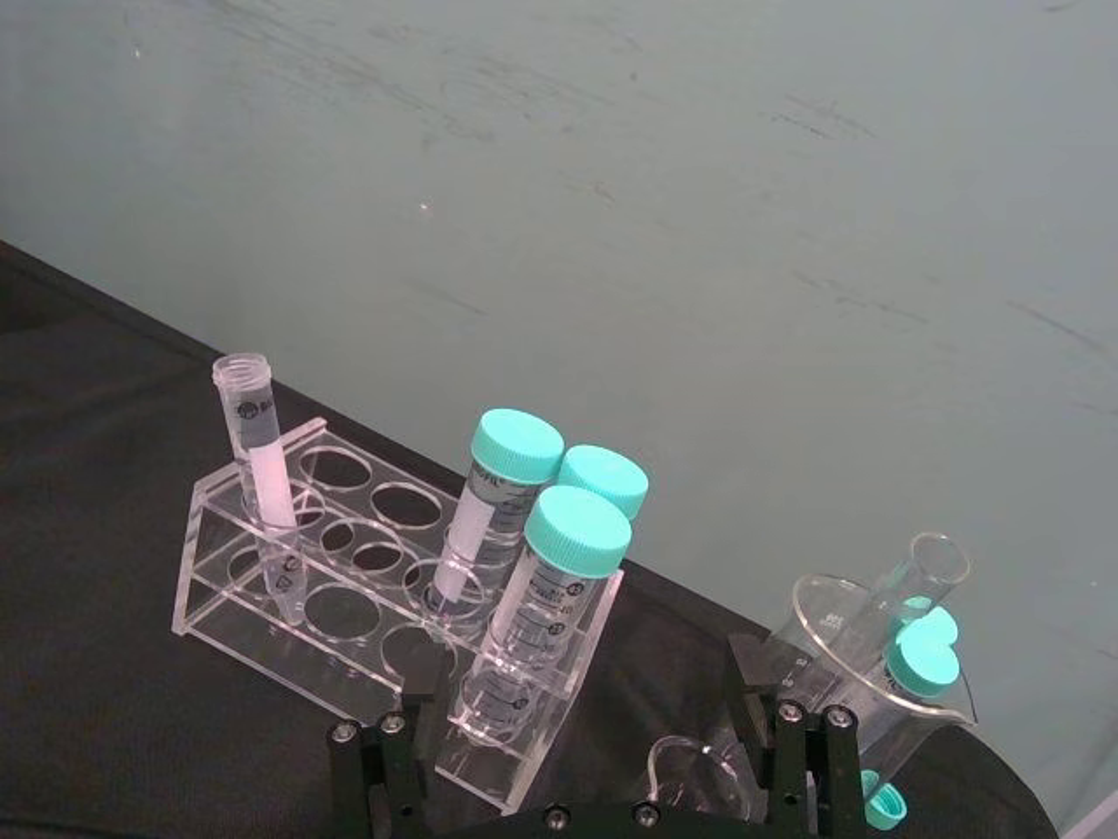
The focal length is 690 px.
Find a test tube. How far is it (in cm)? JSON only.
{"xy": [241, 374], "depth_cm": 22.8}
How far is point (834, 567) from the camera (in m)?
0.786
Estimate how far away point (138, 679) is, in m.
0.251
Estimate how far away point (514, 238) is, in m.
0.753
